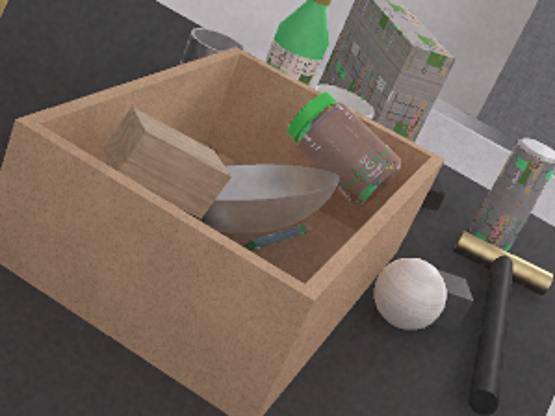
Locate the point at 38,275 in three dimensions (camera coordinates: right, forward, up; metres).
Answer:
(-0.186, 0.713, -0.052)

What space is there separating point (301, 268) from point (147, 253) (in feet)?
0.84

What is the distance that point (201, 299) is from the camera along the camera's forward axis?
0.66 meters

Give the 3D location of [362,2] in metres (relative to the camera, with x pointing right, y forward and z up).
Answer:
(0.114, 1.216, 0.275)

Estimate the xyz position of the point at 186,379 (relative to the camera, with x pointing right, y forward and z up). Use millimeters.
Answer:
(-67, 685, -126)

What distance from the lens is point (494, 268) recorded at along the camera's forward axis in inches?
40.04

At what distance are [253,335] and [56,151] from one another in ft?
0.64

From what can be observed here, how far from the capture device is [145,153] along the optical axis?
2.310 ft

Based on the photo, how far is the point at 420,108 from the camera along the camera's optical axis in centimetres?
110.9

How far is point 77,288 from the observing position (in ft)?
2.30

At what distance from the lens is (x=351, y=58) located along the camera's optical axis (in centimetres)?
121.2

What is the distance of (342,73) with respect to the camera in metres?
1.23

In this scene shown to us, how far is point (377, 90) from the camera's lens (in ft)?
3.68

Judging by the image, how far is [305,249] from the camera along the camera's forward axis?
3.038ft
